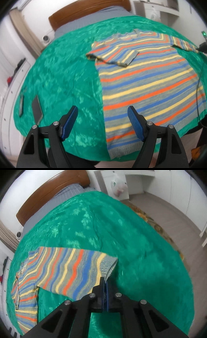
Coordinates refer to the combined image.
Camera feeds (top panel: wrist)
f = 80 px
[request] I want to know how far the dark tablet at (36, 111) is from the camera.
[reply] Approx. 25 cm.
[request] Is the striped sweater at (148, 82) nearer the camera than the green bedspread at (66, 71), or is it the reverse?
[reply] The striped sweater.
[request] What depth would a depth sensor at the camera report for point (58, 53)?
[reply] Approx. 50 cm.
[request] Less than 4.2 cm from the camera: is that where point (73, 114) is? Reply YES or NO.
[reply] NO.
[request] Please tell me the depth of point (157, 124) as seen from the camera.
[reply] Approx. 14 cm.
[request] Depth reading at point (79, 116)?
[reply] Approx. 20 cm.
[request] Okay, how far behind point (117, 66) does point (36, 88) sit?
[reply] Approx. 8 cm.
[request] What's the depth to point (152, 104)?
[reply] Approx. 17 cm.
